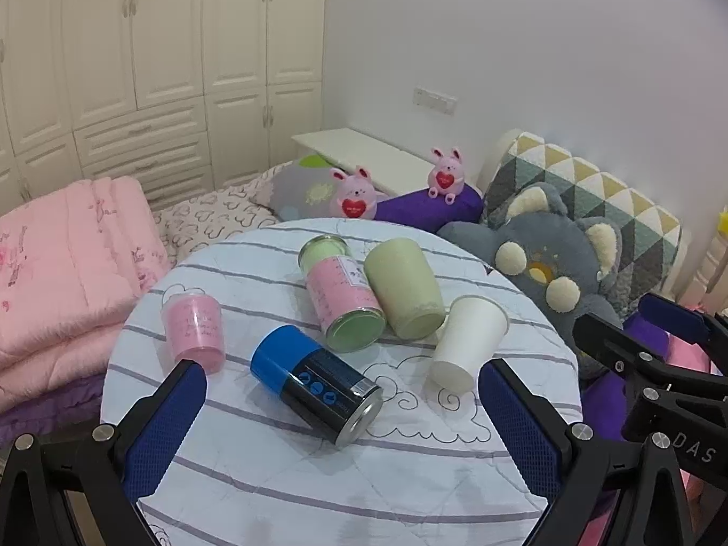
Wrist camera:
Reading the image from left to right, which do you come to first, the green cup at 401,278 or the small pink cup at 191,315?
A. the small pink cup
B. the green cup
A.
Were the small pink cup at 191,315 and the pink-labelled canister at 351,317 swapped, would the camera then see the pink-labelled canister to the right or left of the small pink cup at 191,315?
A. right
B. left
B.
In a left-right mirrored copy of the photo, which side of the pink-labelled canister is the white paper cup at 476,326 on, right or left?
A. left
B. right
A.
